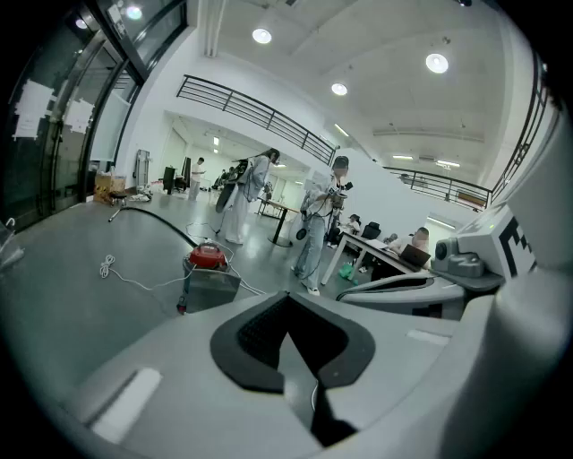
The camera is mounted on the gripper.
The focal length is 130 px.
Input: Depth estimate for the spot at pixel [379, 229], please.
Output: Close to 11.3 ft.
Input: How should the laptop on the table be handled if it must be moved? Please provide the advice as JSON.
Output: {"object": "laptop", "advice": ["Ask the person seated nearby before moving it", "Close the lid gently", "Support it from beneath and keep it level", "Avoid pressing on the screen"]}
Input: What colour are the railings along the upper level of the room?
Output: The railings along the upper level are black.
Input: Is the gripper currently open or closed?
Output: It appears to be open.
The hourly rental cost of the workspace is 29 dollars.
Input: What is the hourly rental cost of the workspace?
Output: The hourly rental cost of the workspace is 29 dollars.
